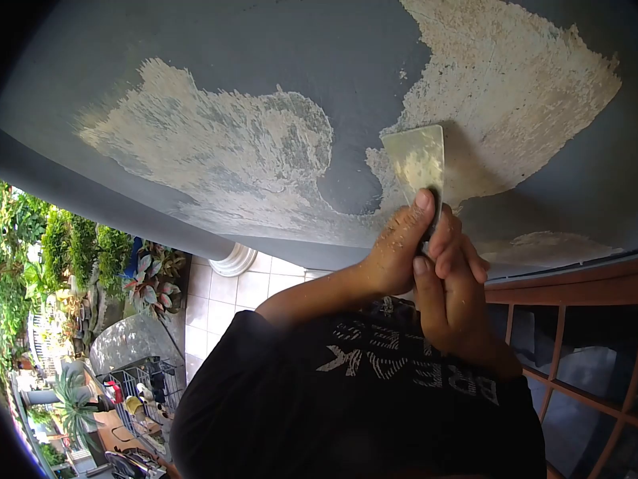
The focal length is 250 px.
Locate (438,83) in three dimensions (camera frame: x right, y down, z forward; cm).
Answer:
(7.1, -10.0, 11.7)

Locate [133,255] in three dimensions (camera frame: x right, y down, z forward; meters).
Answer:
(-1.499, 0.107, 1.540)

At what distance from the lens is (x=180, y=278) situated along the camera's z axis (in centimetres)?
193.3

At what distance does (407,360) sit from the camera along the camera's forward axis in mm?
209

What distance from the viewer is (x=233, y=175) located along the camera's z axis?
316mm

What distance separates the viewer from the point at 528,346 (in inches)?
42.08

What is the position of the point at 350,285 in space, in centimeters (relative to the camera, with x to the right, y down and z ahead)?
(3.3, 4.8, 25.4)

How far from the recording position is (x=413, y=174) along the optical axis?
0.589ft

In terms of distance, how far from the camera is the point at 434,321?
0.608 ft

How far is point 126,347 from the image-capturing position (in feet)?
5.54

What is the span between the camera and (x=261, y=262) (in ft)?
6.35

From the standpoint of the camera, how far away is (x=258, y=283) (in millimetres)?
1974
